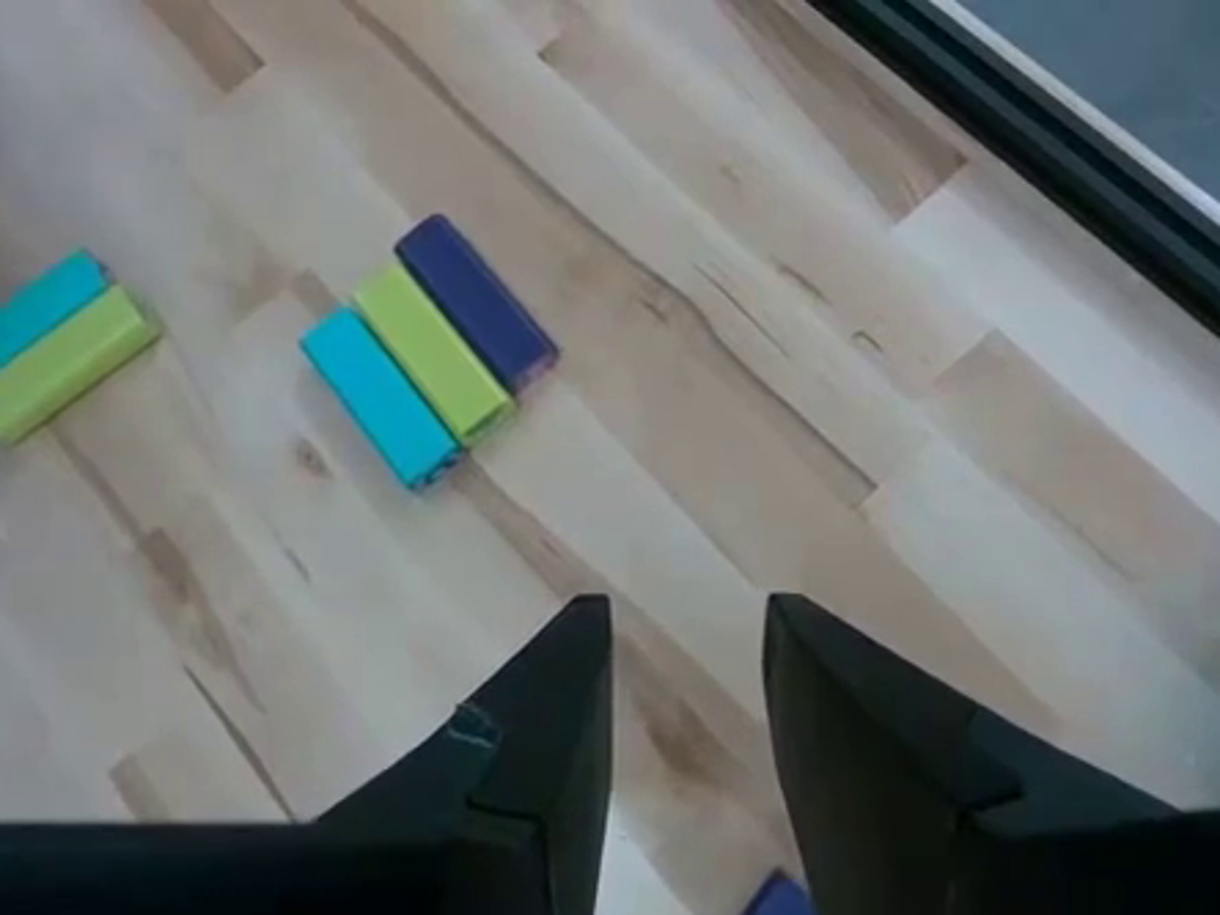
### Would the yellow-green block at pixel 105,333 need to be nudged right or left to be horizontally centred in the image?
right

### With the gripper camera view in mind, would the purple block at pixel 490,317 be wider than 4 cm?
no

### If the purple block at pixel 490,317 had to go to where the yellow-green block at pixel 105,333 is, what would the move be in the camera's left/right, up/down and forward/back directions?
left by 15.5 cm, down by 0.3 cm and forward by 1.6 cm

